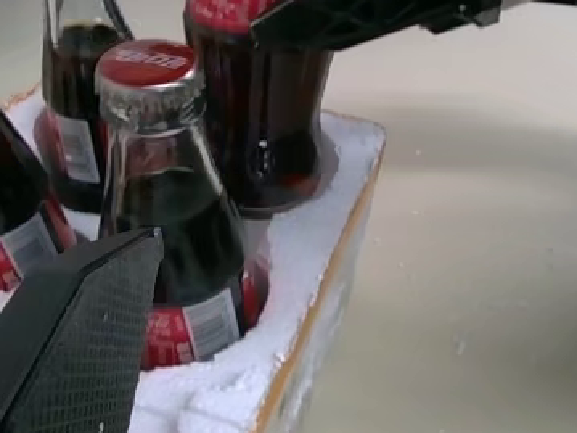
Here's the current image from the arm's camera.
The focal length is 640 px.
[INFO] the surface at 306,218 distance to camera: 247 millimetres
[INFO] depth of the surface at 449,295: 342 millimetres
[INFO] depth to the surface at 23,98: 297 millimetres
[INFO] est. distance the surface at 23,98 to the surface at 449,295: 233 millimetres
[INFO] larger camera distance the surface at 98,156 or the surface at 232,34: the surface at 98,156
